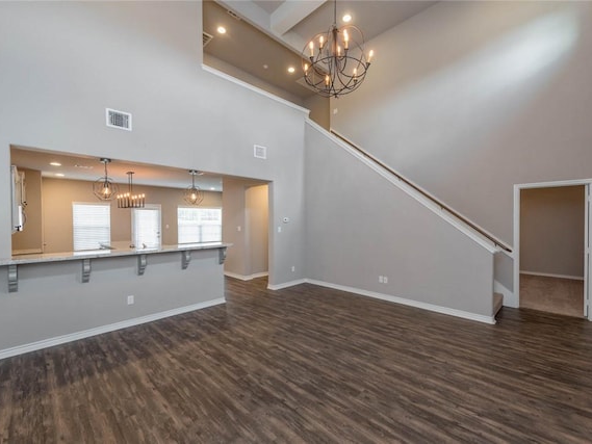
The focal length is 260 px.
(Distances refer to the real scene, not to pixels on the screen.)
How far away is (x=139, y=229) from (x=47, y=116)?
652 cm

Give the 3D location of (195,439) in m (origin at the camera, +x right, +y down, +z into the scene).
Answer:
(-0.73, 1.57, 1.91)

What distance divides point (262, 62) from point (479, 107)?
587cm

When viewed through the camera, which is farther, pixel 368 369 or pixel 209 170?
pixel 209 170

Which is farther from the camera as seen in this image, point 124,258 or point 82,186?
point 82,186

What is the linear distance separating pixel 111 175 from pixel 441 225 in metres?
7.62

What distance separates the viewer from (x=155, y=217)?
31.1 ft

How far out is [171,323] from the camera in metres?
4.04

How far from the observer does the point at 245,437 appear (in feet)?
6.31

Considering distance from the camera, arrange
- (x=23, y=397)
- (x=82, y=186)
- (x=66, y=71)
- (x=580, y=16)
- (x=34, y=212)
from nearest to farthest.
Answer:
(x=23, y=397)
(x=66, y=71)
(x=580, y=16)
(x=34, y=212)
(x=82, y=186)

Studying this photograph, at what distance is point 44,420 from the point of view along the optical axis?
83.3 inches

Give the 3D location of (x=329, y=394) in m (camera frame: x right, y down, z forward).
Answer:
(0.31, 1.58, 2.38)

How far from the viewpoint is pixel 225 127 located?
4977 mm

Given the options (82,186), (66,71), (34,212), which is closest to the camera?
(66,71)

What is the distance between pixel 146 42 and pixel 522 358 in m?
6.57

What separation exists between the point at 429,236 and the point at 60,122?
5.60 m

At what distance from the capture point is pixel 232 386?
2.52 metres

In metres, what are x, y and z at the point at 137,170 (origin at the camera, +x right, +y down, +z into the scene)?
(-3.25, -1.07, 5.49)

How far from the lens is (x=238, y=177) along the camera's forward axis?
542 cm

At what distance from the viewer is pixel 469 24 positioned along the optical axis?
5.36m

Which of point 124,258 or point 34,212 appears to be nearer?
point 124,258

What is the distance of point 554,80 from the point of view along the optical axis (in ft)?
14.2

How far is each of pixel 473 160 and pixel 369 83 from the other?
139 inches
